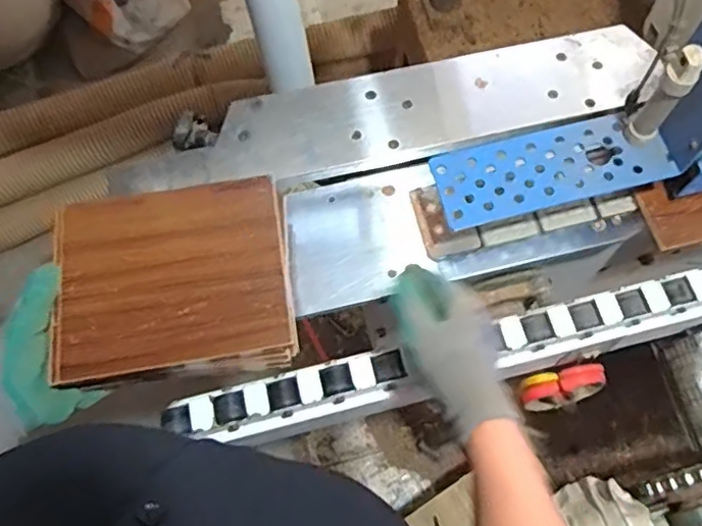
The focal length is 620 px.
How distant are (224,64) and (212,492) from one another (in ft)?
5.142

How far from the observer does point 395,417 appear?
1467 mm

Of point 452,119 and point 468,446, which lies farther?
point 452,119

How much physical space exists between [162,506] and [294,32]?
56.5 cm

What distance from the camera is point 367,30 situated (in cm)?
168.9

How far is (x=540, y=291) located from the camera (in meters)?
0.689

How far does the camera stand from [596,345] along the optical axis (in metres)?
0.618

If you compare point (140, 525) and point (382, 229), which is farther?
point (382, 229)

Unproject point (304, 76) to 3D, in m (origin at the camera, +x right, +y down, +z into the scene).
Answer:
(-0.056, -0.228, 0.759)

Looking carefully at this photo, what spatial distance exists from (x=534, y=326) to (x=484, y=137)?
205 millimetres

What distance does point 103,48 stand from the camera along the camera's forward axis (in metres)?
1.942

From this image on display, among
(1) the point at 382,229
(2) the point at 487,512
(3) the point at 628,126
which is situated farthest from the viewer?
(1) the point at 382,229

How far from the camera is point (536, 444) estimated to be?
1.473 metres

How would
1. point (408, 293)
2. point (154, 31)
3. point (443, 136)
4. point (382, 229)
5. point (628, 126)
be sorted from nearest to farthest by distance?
point (408, 293)
point (628, 126)
point (443, 136)
point (382, 229)
point (154, 31)

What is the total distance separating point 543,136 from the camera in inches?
23.40

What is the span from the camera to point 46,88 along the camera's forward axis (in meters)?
1.898

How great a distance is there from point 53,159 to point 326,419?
1.327 metres

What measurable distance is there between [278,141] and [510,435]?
37.8cm

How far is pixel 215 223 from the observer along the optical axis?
548 millimetres

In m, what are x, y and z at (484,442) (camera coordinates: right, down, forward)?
(0.096, 0.130, 0.438)

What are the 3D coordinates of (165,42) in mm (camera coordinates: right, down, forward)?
(-626, -750, 2133)

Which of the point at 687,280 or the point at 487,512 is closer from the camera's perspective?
the point at 487,512

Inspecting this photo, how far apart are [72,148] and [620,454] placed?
1567 millimetres
